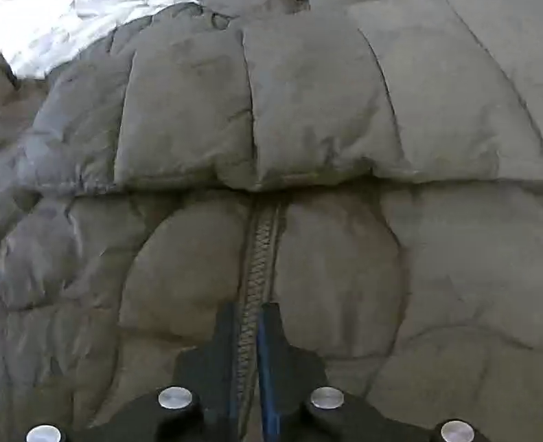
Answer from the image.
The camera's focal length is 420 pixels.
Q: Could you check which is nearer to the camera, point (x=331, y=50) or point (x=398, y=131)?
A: Comparing how far point (x=331, y=50) and point (x=398, y=131) are from the camera, the nearer is point (x=398, y=131).
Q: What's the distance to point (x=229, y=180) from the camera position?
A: The estimated depth of point (x=229, y=180) from the camera is 196 mm.
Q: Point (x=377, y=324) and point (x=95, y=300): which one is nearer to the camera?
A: Of point (x=377, y=324) and point (x=95, y=300), the one in front from the camera's view is point (x=377, y=324).
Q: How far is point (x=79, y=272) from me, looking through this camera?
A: Looking through the camera, point (x=79, y=272) is about 189 mm away.
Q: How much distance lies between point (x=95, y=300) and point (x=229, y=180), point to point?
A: The 3D distance between point (x=95, y=300) and point (x=229, y=180) comes to 84 mm.
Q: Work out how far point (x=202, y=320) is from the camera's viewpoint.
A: The depth of point (x=202, y=320) is 167 mm.
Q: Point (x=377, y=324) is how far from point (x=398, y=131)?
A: The segment joining point (x=398, y=131) and point (x=377, y=324) has a length of 82 mm.
